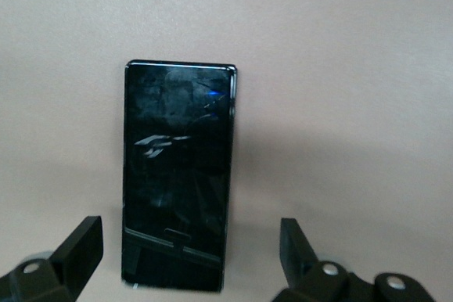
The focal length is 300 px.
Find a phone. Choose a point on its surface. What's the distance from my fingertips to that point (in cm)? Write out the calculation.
Where the fingertips would meet: at (194, 225), depth ≈ 16.4 cm
Phone: at (179, 102), depth ≈ 18.8 cm
Forward = object depth − fingertip depth = 18.8 − 16.4 = 2.4 cm
Right of the fingertips ≈ -1.0 cm
Down from the fingertips ≈ -6.8 cm
Total distance = √(forward² + right² + down²) = √(2.4² + (-1.0)² + (-6.8)²) = 7.3 cm
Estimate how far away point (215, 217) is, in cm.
19.7
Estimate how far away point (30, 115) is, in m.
0.205
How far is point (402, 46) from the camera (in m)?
0.199
